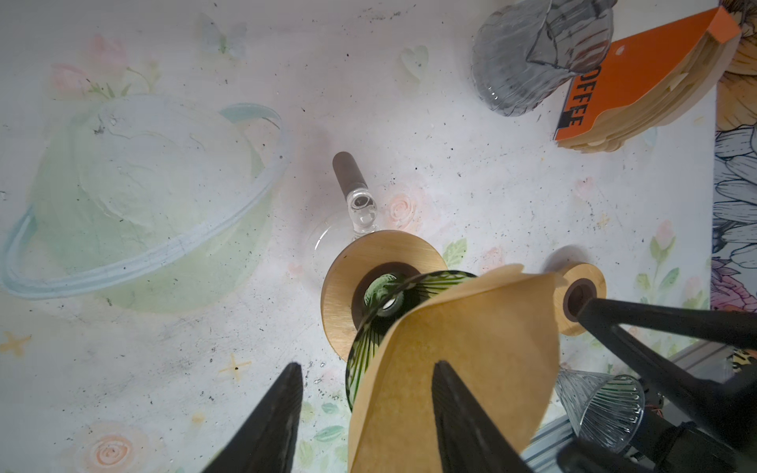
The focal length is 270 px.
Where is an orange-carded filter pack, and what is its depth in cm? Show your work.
Position in the image: (639, 82)
Edges: (624, 38), (667, 124)
Size in pixels = sqrt((667 - 624)^2 + (124 - 38)^2) = 96 px
True size: about 10.5 cm
Distance = focal length * true size / size in pixels = 270 * 10.5 / 96 = 29.5 cm
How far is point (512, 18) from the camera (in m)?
0.26
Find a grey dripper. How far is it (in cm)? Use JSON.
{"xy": [532, 53], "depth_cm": 23.2}
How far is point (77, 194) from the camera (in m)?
0.24
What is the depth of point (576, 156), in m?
0.37
